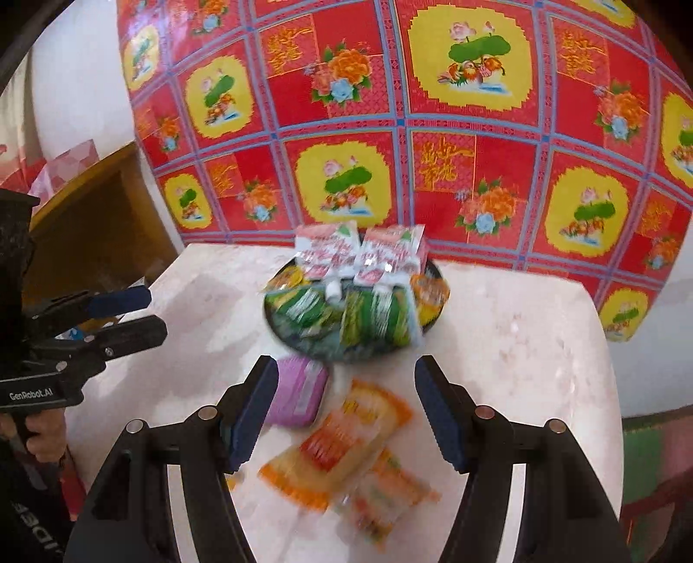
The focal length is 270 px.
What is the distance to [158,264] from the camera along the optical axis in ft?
1.62

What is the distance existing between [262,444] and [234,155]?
33.5 cm

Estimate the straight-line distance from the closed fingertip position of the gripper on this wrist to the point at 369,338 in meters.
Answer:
0.07

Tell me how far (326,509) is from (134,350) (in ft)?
0.49

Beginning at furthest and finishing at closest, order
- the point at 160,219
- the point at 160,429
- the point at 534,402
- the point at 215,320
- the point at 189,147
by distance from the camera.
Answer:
the point at 160,219
the point at 189,147
the point at 215,320
the point at 534,402
the point at 160,429

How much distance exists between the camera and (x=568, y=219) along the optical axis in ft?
0.69

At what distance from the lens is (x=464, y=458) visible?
0.06 m

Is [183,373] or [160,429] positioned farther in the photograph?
[183,373]

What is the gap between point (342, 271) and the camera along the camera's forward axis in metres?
0.27

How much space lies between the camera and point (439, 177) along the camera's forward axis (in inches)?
9.70

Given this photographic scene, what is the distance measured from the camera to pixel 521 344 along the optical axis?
19.2 centimetres

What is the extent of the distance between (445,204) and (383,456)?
0.809 ft

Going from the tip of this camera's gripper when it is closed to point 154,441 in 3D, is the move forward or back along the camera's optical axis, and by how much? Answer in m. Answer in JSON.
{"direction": "back", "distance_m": 0.071}

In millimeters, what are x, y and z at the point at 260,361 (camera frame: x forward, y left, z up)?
(108, 38, -31)

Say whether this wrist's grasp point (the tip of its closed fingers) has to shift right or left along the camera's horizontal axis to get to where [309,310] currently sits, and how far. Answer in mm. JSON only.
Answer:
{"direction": "left", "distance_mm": 32}

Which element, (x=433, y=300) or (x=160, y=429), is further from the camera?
(x=433, y=300)

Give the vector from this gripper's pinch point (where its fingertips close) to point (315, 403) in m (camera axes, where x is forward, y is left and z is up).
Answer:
(0.045, 0.024, -0.043)

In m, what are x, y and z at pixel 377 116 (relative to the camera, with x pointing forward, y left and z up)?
(0.222, -0.029, 0.172)

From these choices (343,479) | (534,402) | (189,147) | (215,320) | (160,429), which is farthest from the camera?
(189,147)

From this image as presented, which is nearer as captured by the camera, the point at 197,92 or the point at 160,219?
the point at 197,92

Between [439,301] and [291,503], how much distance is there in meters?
0.19

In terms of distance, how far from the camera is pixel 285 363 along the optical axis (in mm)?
202

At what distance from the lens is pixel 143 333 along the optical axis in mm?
114

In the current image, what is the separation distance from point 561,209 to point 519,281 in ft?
0.32

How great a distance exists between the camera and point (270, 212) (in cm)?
35.1

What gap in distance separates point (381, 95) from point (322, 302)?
20.4 centimetres

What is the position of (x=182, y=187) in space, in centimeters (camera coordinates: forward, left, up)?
(36.5, 28.2, 17.6)
